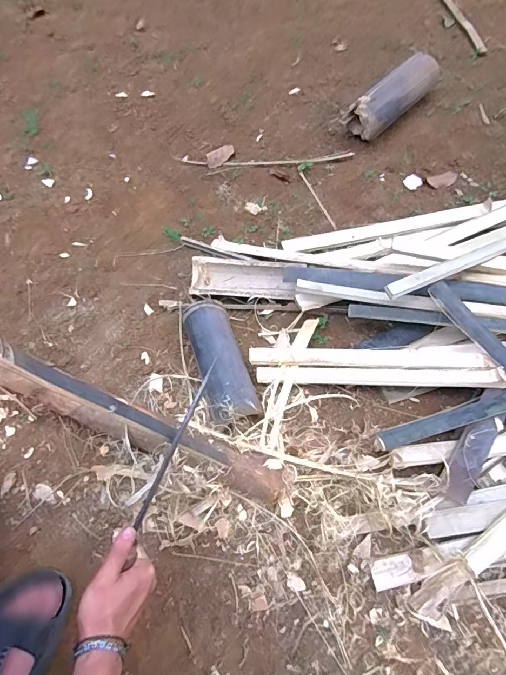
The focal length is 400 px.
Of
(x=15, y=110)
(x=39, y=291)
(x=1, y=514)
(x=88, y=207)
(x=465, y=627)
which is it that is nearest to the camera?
(x=465, y=627)

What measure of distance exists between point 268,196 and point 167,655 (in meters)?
0.938

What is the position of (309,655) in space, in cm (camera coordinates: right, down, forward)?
(8.0, 45.0, 57.2)

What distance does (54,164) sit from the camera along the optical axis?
3.514ft

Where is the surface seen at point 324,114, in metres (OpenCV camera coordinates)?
(0.206, -0.641, 1.164)

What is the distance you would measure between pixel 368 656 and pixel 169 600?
29.5cm

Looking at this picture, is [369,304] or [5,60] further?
[5,60]

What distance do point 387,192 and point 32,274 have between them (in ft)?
2.879

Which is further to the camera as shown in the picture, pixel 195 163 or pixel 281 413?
pixel 195 163

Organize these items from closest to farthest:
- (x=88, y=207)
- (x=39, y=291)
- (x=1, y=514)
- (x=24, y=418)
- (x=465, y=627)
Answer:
(x=465, y=627)
(x=1, y=514)
(x=24, y=418)
(x=39, y=291)
(x=88, y=207)

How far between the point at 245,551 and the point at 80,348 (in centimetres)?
49.0

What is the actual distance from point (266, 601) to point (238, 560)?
0.068 metres

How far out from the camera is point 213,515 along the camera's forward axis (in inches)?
25.51

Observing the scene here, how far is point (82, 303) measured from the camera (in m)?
0.856

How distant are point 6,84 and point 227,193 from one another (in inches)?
32.13

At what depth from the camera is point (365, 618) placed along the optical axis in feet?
1.948

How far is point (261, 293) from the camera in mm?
855

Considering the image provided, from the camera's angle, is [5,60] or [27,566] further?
[5,60]

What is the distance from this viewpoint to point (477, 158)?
3.581 feet

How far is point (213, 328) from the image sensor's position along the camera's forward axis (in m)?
0.770

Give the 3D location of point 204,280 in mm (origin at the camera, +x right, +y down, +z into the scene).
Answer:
(-103, -120, 861)

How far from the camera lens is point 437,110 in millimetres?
1158

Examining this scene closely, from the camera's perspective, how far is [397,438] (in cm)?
63.6
